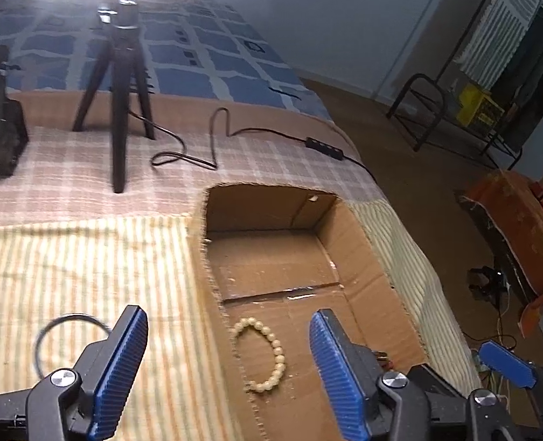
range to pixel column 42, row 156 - 32 cm
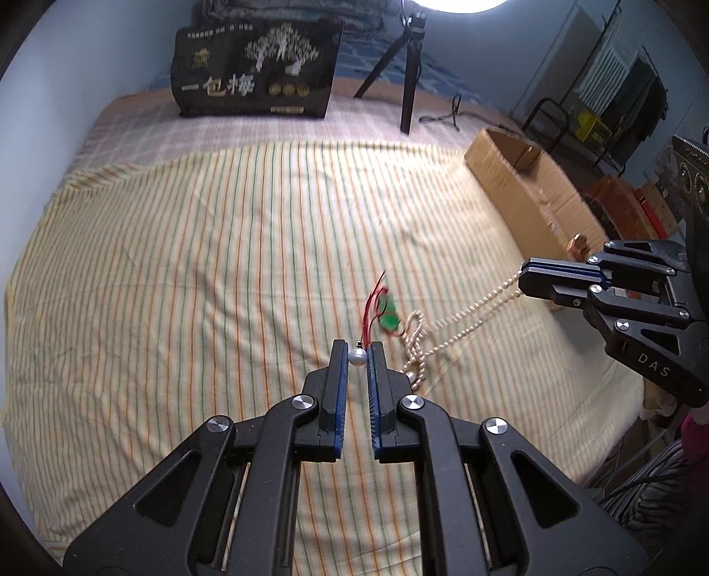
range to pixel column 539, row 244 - 26 cm
